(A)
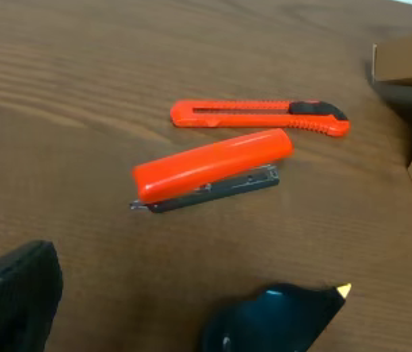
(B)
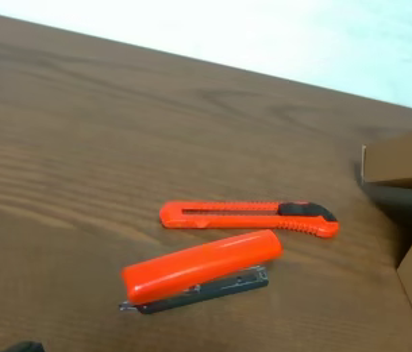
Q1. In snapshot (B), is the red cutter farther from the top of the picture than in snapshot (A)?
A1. yes

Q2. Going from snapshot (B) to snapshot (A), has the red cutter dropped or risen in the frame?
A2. risen

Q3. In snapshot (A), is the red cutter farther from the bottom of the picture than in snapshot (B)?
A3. yes

